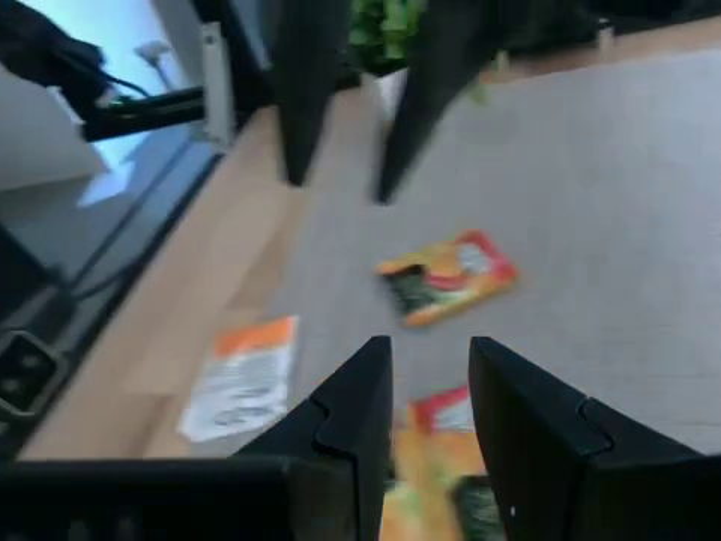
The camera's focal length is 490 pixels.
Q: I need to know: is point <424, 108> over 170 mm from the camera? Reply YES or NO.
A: NO.
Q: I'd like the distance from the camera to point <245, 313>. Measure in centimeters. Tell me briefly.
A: The depth of point <245, 313> is 35.2 cm.
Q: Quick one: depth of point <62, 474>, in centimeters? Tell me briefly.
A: The camera is separated from point <62, 474> by 3.6 cm.
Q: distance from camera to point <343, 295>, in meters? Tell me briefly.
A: The distance between the lens and point <343, 295> is 0.336 m.
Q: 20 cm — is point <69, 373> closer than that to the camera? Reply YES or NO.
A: NO.
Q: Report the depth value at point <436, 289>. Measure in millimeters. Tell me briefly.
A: The estimated depth of point <436, 289> from the camera is 311 mm.
